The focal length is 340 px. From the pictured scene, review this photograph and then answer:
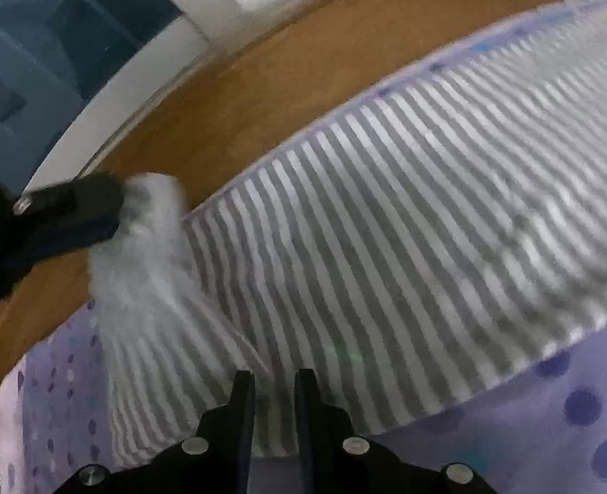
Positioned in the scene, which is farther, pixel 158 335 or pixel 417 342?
pixel 158 335

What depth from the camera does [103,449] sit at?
12.8 centimetres

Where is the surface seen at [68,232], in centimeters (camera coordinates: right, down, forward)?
(-8.0, -0.7, 9.8)

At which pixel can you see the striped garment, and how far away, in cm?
(403,230), 12.0 cm

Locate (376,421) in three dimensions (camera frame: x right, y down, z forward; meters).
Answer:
(0.024, 0.053, 0.094)

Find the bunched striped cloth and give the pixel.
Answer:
[152,230]

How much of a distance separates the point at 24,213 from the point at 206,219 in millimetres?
100

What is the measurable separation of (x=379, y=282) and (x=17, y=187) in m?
0.41

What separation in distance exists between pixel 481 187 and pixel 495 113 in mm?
40

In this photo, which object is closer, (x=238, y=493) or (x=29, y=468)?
(x=238, y=493)

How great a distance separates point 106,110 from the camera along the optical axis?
26.1 cm

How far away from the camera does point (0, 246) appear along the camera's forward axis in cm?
7.6

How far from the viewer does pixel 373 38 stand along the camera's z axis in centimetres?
15.5

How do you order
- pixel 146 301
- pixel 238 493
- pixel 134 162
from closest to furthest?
pixel 238 493, pixel 146 301, pixel 134 162

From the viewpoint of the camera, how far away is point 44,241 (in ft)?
0.30

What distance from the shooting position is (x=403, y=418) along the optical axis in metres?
0.09

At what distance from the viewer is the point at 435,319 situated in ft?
0.33

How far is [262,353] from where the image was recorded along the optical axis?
5.01 inches

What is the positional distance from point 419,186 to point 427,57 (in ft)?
0.31
